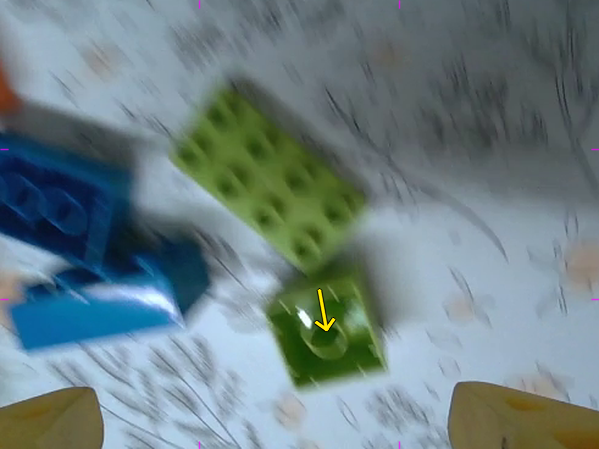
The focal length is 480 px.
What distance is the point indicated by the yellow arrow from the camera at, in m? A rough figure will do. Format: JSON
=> {"value_m": 0.15}
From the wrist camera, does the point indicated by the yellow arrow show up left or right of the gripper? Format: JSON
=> {"value": "right"}
